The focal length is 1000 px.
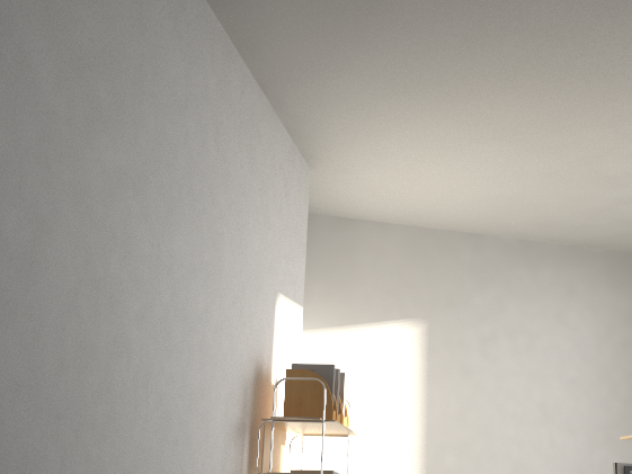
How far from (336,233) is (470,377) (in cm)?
133

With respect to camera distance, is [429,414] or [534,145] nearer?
[534,145]

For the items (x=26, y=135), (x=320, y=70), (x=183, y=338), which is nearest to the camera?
(x=26, y=135)

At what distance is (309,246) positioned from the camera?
671 centimetres

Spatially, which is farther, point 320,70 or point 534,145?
point 534,145

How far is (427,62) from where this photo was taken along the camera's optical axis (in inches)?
183

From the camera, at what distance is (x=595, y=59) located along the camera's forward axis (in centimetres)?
454

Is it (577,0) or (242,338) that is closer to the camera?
(577,0)

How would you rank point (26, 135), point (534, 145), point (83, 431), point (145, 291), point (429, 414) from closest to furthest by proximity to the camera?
1. point (26, 135)
2. point (83, 431)
3. point (145, 291)
4. point (534, 145)
5. point (429, 414)

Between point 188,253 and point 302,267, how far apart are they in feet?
6.17

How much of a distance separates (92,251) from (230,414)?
1.52 m

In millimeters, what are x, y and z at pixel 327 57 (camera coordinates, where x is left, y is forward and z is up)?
(-51, 4634, 825)

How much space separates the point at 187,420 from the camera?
12.6ft

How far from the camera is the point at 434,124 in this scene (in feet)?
17.4

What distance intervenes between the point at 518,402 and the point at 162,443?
147 inches

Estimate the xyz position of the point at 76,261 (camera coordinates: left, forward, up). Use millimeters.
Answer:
(716, 2965, -74)

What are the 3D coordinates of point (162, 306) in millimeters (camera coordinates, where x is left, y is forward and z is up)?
(559, 3628, -255)

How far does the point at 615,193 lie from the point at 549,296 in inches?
45.1

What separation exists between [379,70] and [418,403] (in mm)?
2675

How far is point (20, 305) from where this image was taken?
2643 mm

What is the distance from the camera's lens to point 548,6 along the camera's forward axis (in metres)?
4.13

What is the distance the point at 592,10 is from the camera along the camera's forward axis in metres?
4.14

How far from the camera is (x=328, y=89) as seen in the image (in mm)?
4951
